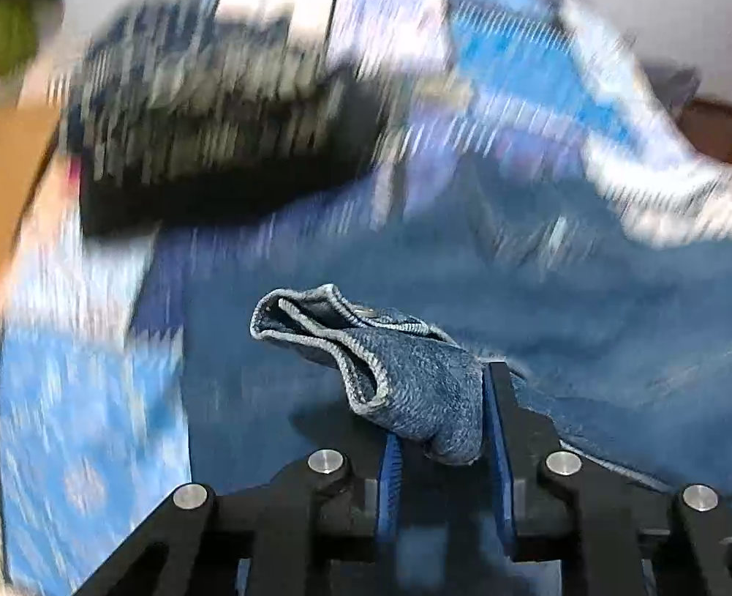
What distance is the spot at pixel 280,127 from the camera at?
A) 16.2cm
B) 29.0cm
B
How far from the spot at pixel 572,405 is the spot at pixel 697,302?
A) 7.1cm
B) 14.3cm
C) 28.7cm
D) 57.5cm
B
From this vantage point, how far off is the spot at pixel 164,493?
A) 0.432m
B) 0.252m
B
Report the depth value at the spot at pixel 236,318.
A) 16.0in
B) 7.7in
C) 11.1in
C
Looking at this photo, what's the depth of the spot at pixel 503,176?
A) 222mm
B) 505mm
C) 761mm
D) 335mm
D
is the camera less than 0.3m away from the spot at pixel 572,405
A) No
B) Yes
B
